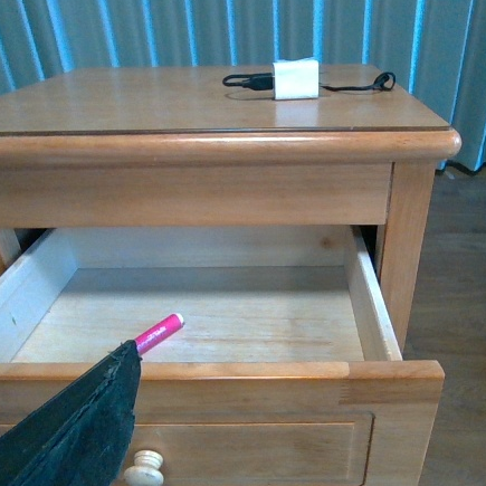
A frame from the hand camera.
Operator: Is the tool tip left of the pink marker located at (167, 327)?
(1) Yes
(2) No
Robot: 2
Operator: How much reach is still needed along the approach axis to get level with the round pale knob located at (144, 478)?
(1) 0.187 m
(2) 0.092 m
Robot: 2
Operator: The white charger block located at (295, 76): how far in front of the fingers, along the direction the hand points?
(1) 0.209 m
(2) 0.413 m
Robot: 2
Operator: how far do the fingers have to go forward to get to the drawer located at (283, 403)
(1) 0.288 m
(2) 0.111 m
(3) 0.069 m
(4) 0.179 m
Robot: 2
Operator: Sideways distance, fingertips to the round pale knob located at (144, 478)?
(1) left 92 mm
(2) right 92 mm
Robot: 1
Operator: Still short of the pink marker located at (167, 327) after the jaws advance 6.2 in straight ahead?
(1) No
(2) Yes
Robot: 2
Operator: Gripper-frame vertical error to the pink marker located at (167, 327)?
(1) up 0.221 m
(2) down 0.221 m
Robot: 2
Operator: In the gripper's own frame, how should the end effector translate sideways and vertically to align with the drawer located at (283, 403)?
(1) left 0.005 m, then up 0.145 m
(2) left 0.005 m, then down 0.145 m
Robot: 2
